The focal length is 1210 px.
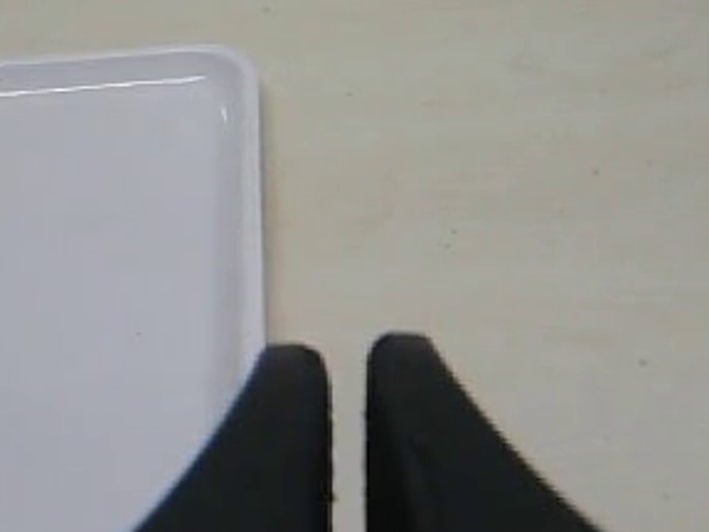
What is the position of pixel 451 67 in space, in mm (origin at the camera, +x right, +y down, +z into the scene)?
(43, -87, 531)

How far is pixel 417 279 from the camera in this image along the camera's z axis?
0.42m

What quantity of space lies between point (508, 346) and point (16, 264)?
0.18 m

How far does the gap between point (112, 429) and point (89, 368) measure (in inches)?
1.13

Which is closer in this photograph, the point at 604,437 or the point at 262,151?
the point at 604,437

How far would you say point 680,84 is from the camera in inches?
20.23

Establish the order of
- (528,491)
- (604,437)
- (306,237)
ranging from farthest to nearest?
(306,237) → (604,437) → (528,491)

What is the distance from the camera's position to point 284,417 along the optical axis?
3.87 inches

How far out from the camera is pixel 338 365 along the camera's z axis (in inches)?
15.34

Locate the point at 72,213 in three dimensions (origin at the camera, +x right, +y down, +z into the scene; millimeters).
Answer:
(-107, -20, 459)

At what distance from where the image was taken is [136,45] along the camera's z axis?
558mm

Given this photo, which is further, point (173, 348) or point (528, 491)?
point (173, 348)

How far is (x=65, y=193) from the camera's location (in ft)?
1.54

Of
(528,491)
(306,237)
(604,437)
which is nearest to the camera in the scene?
(528,491)

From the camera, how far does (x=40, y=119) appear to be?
51.0 centimetres

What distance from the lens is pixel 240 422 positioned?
0.320 ft

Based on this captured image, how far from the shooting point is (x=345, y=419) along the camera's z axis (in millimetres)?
373

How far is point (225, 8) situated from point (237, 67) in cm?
8.1

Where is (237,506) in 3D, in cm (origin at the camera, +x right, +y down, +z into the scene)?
(-0.8, 1.6, 8.5)

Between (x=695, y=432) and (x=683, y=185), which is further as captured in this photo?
(x=683, y=185)

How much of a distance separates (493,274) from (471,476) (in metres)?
0.34

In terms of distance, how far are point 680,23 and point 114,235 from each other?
280 mm

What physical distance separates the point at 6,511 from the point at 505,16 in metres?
0.33
